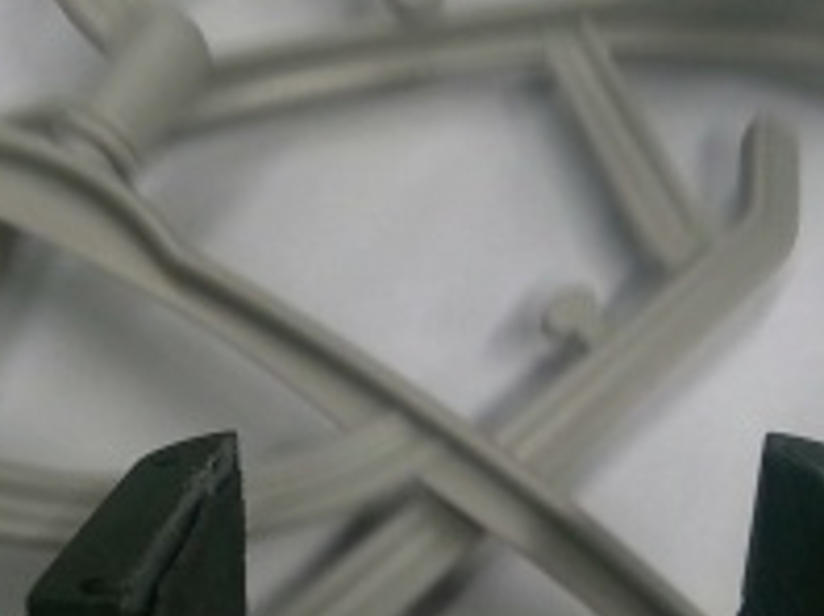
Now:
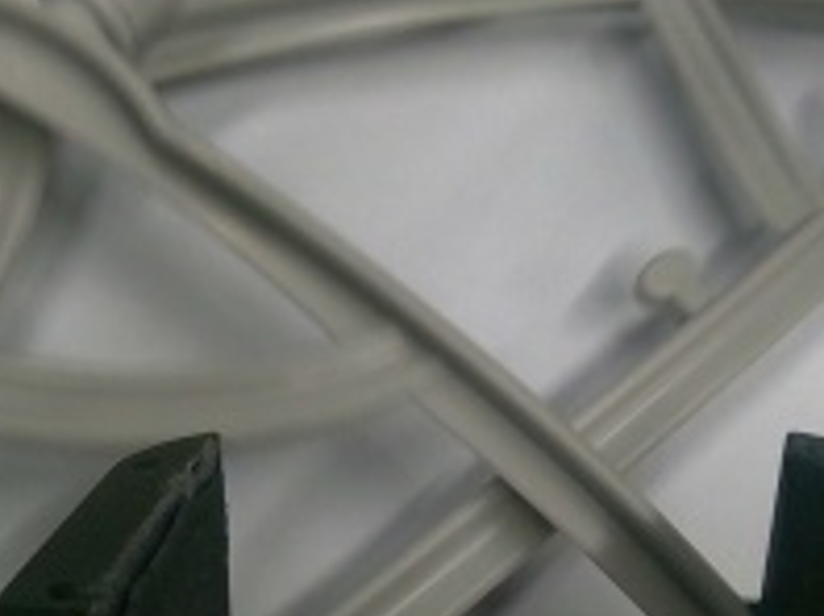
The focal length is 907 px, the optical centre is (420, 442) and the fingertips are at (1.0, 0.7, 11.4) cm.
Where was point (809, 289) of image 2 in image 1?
[700, 319]
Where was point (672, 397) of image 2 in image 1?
[576, 420]
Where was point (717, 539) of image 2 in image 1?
[646, 537]
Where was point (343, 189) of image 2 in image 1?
[277, 243]
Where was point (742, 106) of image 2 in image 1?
[638, 153]
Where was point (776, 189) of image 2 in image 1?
[669, 229]
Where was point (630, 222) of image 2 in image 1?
[542, 260]
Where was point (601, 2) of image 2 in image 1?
[510, 59]
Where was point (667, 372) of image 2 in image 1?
[571, 398]
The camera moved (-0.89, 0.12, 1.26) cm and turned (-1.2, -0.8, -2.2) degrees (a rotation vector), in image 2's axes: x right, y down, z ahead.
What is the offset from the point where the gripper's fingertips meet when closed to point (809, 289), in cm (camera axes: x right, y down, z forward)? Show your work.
Match in image 1: (700, 319)
Lens distortion: small
With the camera's turn undone = (700, 319) rotated by (1.2, 0.8, 2.2) degrees = (720, 310)
Shift in x = 720 − 809 = -89 px
Pixels from centre = 720 − 420 = 300 px
Depth = (focal length × move right − pixels from centre × move ahead) / shift = (907 × (-0.89) − 300 × 1.26) / (-89) = (-807.23 − 378) / (-89) = -1185.23 / (-89) = 13.3 cm
Right of the camera = (x − centre x) × depth / focal length = (809 − 420) × 13.3 / 907 = 5.7 cm
Down from the camera = (y − centre y) × depth / focal length = (289 − 442) × 13.3 / 907 = -2.2 cm
From the fingertips = (right, down, depth) − fingertips = (5.7, -2.2, 13.3) − (1.0, 0.7, 11.4) = (4.7, -2.9, 1.9) cm
Between the fingers? no
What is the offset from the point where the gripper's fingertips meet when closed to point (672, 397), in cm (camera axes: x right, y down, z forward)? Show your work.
Match in image 1: (576, 420)
Lens distortion: small
With the camera's turn undone = (576, 420) rotated by (1.2, 0.8, 2.2) degrees = (590, 407)
Shift in x = 590 − 672 = -82 px
Pixels from centre = 590 − 420 = 170 px
Depth = (focal length × move right − pixels from centre × move ahead) / shift = (907 × (-0.89) − 170 × 1.26) / (-82) = (-807.23 − 214.2) / (-82) = -1021.43 / (-82) = 12.5 cm
Right of the camera = (x − centre x) × depth / focal length = (672 − 420) × 12.5 / 907 = 3.5 cm
Down from the camera = (y − centre y) × depth / focal length = (397 − 442) × 12.5 / 907 = -0.6 cm
From the fingertips = (right, down, depth) − fingertips = (3.5, -0.6, 12.5) − (1.0, 0.7, 11.4) = (2.5, -1.3, 1.1) cm
Between the fingers? maybe
